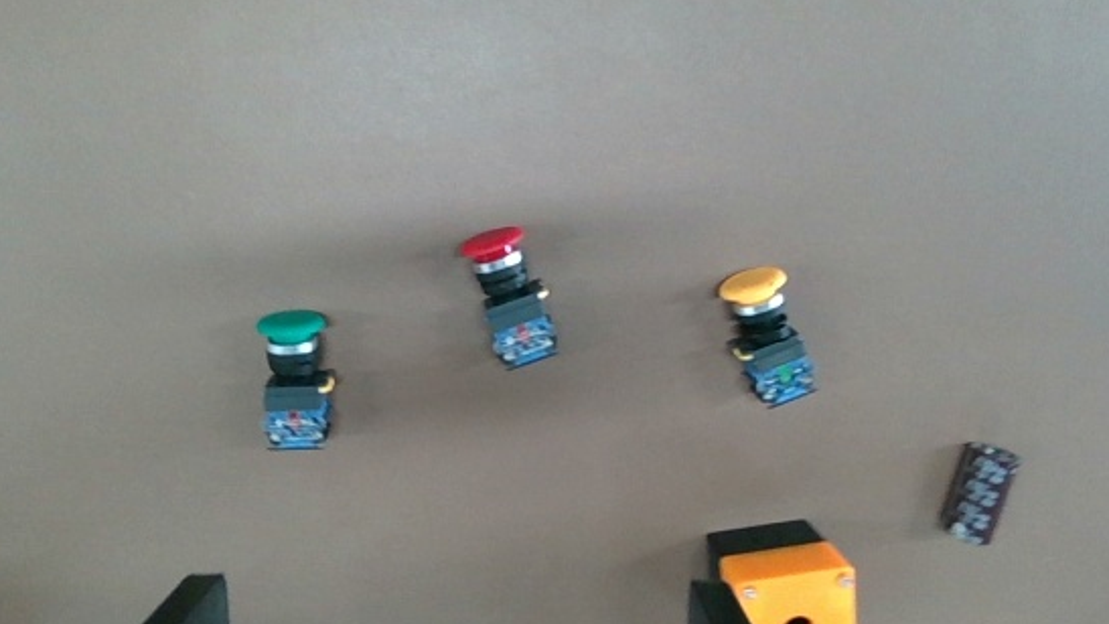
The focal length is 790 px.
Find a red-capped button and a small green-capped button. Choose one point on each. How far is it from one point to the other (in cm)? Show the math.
Red-capped button: pixel (497, 242), depth ≈ 44.6 cm
Small green-capped button: pixel (294, 327), depth ≈ 45.0 cm
Difference in the image plane ≈ 12.6 cm
Depth difference = 45.0 − 44.6 = 0.4 cm
Straight-line distance = √(difference in the image plane² + depth difference²) = √(12.6² + 0.4²) = 12.6 cm
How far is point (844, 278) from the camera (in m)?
0.492
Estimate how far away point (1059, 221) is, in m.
0.494
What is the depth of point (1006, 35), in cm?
46.5
